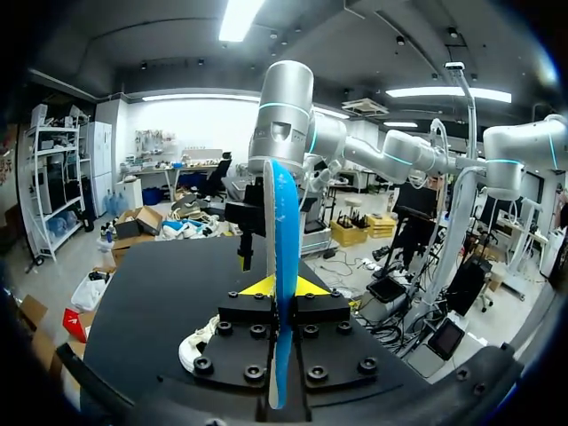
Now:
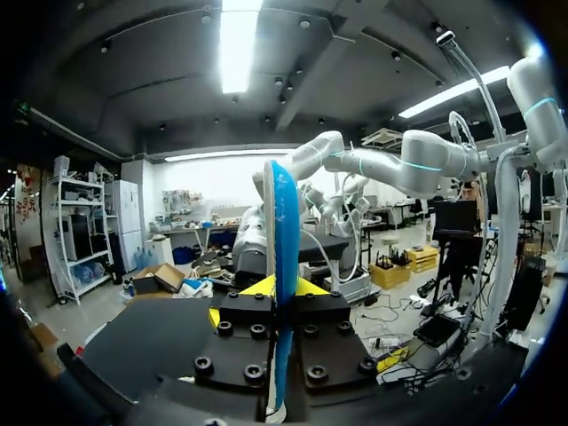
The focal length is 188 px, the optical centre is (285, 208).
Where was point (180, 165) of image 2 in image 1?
[157, 104]
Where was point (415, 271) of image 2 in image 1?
[372, 235]
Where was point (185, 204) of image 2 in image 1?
[157, 144]
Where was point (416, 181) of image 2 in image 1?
[391, 169]
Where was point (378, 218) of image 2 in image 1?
[345, 180]
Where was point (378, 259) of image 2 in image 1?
[339, 218]
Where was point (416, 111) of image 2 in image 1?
[404, 94]
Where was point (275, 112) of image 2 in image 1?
[263, 62]
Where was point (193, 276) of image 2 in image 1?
[173, 218]
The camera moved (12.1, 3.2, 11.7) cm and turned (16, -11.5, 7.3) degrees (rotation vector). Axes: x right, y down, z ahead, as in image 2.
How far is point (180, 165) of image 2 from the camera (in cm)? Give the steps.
Same point in image 1: (157, 104)
Lens distortion: too large to triangulate
Depth ~ 437.4 cm
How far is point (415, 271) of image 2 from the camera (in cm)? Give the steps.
Same point in image 1: (372, 235)
Lens distortion: too large to triangulate
Depth ~ 201.2 cm
